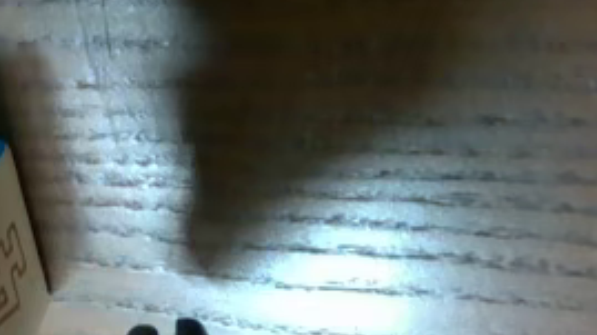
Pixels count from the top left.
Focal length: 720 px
Measure the surface at 413,18 to the surface at 311,313, straight line. (Unit: m)
0.046 meters
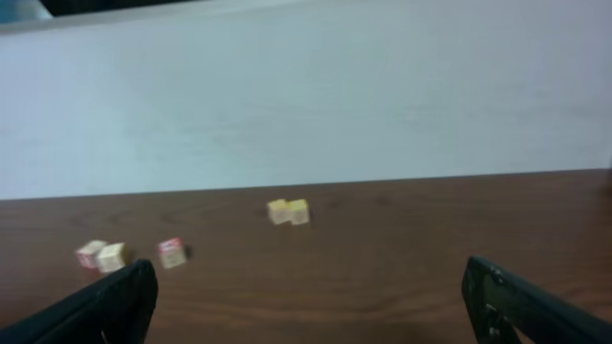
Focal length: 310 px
Measure the surface at 43,148 to the surface at 572,106, straight line. (Unit: m)
1.069 meters
